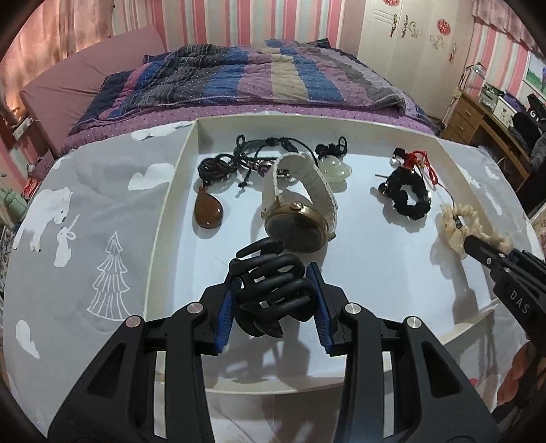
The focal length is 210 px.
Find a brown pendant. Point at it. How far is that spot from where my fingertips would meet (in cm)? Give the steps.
Where the fingertips would meet: pixel (272, 272), depth ≈ 13.1 cm
Brown pendant: pixel (208, 213), depth ≈ 16.3 cm
Forward = object depth − fingertip depth = 16.3 − 13.1 = 3.2 cm
Right of the fingertips ≈ -5.1 cm
Down from the fingertips ≈ -3.8 cm
Total distance = √(forward² + right² + down²) = √(3.2² + (-5.1)² + (-3.8)²) = 7.1 cm
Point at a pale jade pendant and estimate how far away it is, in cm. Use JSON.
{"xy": [336, 170], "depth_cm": 19.5}
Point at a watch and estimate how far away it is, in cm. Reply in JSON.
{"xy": [300, 218], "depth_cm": 12.6}
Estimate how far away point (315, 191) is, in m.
0.174
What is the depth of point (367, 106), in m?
0.823
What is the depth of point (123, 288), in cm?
13.0
